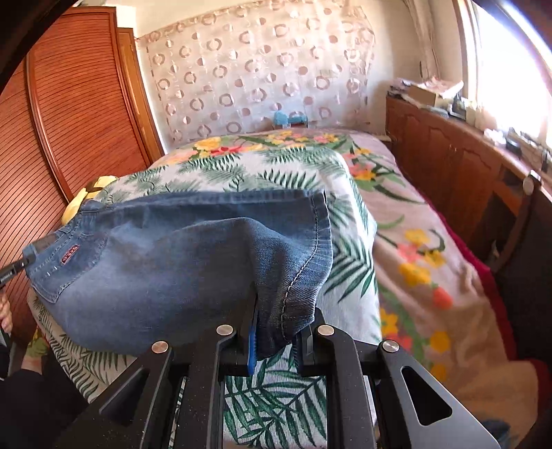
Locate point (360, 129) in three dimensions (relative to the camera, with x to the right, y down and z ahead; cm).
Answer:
(82.3, -102.5, 176.8)

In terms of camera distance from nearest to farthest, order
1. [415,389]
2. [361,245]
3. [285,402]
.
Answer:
1. [415,389]
2. [285,402]
3. [361,245]

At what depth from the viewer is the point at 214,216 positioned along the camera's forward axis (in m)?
0.24

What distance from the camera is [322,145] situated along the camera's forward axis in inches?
43.27

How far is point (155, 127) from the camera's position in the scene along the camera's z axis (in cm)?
191.1

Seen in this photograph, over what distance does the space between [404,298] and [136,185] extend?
0.69 m

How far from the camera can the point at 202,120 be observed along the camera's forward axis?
188.9 cm

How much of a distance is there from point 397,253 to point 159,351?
1.852 ft

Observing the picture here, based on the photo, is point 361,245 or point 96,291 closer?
point 96,291

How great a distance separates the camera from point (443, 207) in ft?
3.39

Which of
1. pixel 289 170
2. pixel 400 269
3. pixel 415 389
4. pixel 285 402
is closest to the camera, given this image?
pixel 415 389

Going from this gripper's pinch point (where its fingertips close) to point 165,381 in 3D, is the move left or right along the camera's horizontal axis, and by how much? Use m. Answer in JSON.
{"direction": "left", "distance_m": 0.036}

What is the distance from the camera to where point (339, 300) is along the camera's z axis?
180 mm

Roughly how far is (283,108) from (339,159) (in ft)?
5.83

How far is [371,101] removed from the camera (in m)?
1.57

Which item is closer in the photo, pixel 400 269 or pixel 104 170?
pixel 400 269

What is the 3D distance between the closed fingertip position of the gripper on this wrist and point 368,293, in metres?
0.10

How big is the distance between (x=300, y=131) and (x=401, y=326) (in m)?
1.31

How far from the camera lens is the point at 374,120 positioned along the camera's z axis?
169.5cm

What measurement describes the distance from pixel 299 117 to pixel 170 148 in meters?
1.46

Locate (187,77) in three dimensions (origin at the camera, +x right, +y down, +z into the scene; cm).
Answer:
(-84.0, -154.2, 154.5)

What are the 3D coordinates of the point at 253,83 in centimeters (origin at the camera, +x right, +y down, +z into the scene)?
(-19.3, -141.6, 162.3)

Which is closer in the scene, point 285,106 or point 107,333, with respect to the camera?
point 107,333

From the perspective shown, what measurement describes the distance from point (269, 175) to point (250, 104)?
1.84m

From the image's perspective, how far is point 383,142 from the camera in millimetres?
1657

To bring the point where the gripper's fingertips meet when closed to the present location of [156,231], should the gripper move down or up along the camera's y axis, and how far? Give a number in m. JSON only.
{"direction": "up", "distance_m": 0.043}

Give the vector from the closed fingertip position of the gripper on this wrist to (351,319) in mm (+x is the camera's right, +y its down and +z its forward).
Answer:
(64, 34, 36)
